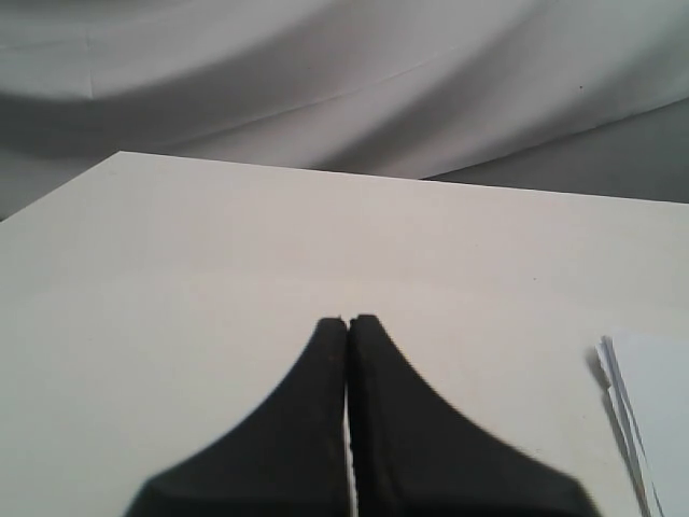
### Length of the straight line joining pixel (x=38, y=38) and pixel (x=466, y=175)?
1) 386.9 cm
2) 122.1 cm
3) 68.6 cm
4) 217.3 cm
3

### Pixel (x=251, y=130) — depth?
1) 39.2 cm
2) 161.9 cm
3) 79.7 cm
3

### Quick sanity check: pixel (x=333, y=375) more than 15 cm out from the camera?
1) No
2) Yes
1

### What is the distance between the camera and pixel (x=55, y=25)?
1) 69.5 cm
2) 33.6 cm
1

